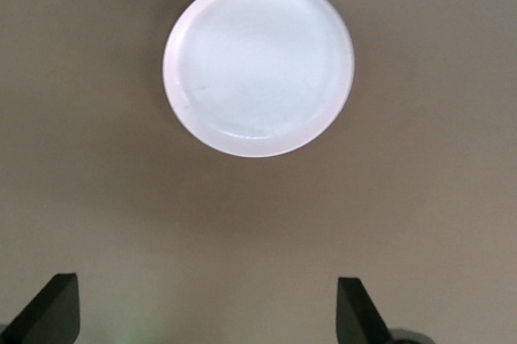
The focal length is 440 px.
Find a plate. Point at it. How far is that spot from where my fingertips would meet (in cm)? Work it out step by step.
Where the fingertips would meet: pixel (211, 287), depth ≈ 16.4 cm
Plate: pixel (259, 62), depth ≈ 44.4 cm
Forward = object depth - fingertip depth = 44.4 - 16.4 = 28.0 cm
Right of the fingertips ≈ 2.9 cm
Down from the fingertips ≈ -12.5 cm
Straight-line distance = sqrt(forward^2 + right^2 + down^2) = sqrt(28.0^2 + 2.9^2 + (-12.5)^2) = 30.8 cm
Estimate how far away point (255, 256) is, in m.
0.555
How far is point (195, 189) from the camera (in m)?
0.510
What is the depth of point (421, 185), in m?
0.514
